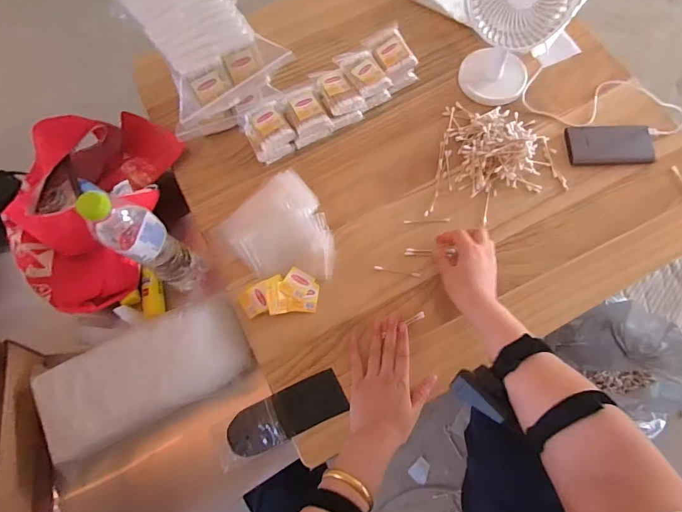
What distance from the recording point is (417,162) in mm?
640

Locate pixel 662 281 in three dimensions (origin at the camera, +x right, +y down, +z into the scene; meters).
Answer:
(0.929, 0.073, 1.056)

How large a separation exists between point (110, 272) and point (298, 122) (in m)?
0.35

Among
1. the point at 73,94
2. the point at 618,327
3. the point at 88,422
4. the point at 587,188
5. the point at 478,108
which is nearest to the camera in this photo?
the point at 88,422

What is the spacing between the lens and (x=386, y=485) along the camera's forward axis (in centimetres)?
91.4

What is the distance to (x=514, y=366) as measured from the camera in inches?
15.19

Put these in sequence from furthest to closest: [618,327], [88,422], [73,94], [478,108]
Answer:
[73,94] → [618,327] → [478,108] → [88,422]

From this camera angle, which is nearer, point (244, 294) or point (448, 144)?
point (244, 294)

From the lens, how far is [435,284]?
0.56m

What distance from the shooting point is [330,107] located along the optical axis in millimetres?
631

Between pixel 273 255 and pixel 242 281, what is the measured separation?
6.0 cm

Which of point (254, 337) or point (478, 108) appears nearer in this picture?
point (254, 337)

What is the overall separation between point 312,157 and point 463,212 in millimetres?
259

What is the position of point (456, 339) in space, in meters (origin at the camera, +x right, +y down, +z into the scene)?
(0.162, 0.117, 0.531)

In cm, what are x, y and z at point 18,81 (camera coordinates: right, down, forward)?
(-102.6, -55.3, 140.1)

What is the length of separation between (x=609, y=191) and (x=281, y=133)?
51.4 cm

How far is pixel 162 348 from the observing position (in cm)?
57.2

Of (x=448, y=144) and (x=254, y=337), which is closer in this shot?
(x=254, y=337)

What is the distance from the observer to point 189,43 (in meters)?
0.57

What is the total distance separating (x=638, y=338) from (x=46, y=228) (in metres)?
1.13

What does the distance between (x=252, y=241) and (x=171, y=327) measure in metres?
0.17

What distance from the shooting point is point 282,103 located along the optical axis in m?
0.65

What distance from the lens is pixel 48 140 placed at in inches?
26.56
